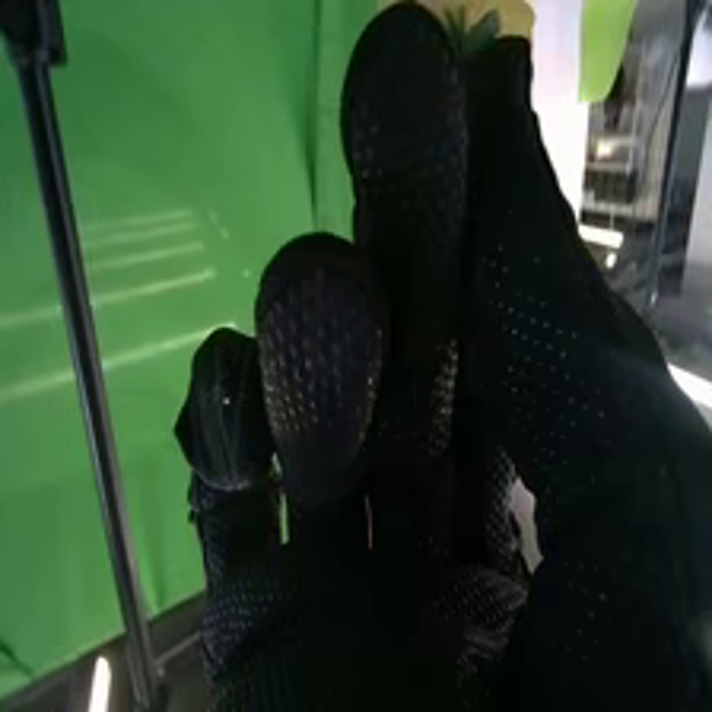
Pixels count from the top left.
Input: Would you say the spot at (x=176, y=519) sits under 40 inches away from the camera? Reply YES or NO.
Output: NO
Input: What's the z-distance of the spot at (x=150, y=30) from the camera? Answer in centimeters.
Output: 93.7 centimeters
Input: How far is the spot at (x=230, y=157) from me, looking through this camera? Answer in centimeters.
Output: 109.3 centimeters
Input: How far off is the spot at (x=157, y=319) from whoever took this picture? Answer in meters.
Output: 1.097 meters
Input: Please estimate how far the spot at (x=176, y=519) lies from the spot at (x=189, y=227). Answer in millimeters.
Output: 588 millimeters
